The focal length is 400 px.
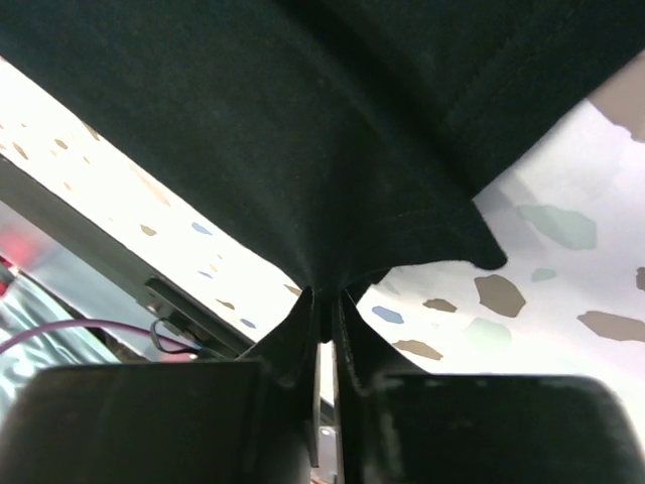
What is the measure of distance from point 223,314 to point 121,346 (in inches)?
29.43

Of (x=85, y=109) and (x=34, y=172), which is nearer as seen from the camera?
(x=85, y=109)

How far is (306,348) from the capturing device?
89 mm

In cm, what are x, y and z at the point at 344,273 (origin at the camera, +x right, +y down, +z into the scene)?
(0.5, 0.9, 14.2)

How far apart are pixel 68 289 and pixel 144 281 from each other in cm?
38.2

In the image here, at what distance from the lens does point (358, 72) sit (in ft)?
0.32

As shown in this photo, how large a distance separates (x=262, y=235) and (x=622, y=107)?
5.36 inches

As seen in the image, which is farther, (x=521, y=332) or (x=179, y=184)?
(x=179, y=184)

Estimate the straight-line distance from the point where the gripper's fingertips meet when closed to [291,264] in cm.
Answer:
3.3

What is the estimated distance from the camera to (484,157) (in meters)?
0.10

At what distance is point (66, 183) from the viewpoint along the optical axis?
270mm

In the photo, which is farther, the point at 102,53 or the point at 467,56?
the point at 102,53

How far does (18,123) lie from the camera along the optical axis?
235mm

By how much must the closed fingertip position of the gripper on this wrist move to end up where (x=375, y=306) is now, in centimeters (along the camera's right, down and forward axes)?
(2.2, 0.8, 3.0)

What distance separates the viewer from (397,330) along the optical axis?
0.605 ft

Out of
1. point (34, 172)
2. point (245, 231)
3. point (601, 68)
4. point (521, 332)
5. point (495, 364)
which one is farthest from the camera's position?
point (34, 172)

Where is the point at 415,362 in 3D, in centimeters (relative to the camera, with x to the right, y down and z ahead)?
(4.3, 5.8, 20.0)

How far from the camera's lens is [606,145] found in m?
0.08

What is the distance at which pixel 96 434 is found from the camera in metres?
0.03

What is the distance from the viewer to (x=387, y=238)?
0.443ft

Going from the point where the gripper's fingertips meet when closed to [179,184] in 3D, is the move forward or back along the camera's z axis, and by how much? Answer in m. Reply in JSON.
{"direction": "forward", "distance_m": 0.034}

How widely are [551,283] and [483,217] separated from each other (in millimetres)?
30

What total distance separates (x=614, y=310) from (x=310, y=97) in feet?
0.34

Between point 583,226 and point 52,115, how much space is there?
24.1cm

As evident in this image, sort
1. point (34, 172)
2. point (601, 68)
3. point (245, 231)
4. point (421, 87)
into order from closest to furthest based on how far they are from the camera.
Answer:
1. point (601, 68)
2. point (421, 87)
3. point (245, 231)
4. point (34, 172)

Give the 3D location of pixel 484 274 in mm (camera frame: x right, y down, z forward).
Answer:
(50, 9, 128)

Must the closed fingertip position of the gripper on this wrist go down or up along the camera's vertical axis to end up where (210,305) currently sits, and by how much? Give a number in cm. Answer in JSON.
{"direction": "down", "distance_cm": 2.6}
